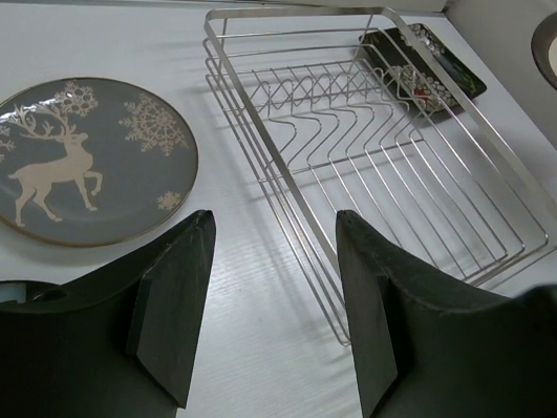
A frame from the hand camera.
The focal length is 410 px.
- From the camera's view, is my hand to the left of the plate near x=82, y=161?
- No
- which way does the dish rack near x=331, y=140 need to move to get to the plate near x=82, y=161? left or right?
- Left
- Moving the gripper 500mm ahead, are its fingertips carried past the dish rack near x=331, y=140?
- Yes
